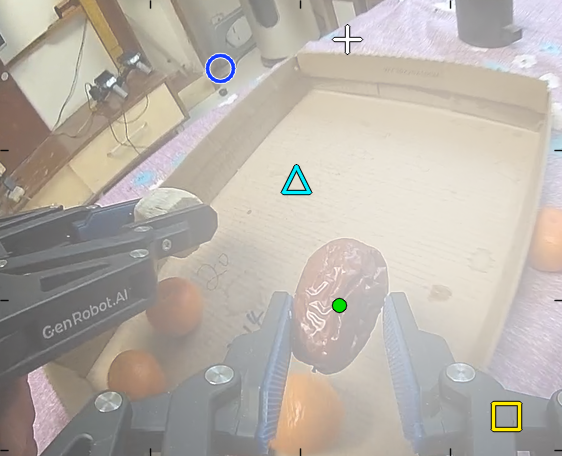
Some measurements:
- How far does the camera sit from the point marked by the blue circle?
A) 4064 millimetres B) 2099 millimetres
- B
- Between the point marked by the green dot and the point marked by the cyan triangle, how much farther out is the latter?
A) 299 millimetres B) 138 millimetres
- B
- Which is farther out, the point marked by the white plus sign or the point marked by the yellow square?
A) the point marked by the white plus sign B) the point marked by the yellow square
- A
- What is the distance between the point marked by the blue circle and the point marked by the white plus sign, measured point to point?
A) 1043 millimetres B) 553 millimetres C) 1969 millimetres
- C
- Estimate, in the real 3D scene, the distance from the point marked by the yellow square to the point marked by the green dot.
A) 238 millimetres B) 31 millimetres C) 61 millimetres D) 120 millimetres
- C
